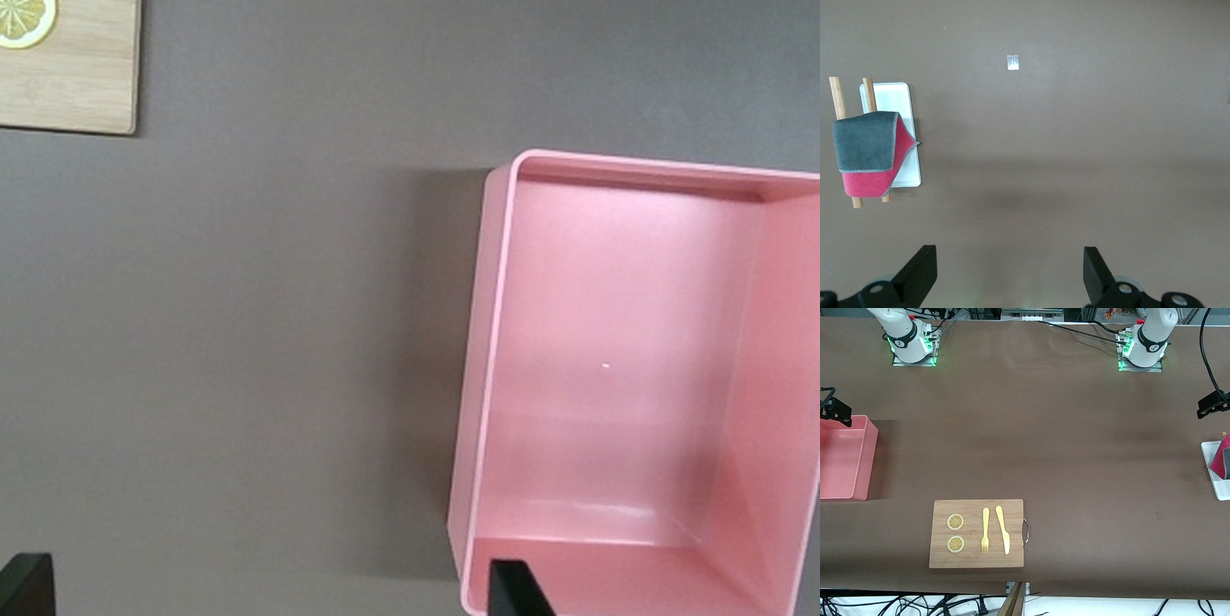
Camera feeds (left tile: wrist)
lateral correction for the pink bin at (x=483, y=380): Right.
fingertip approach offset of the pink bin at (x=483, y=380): 33.8 centimetres.
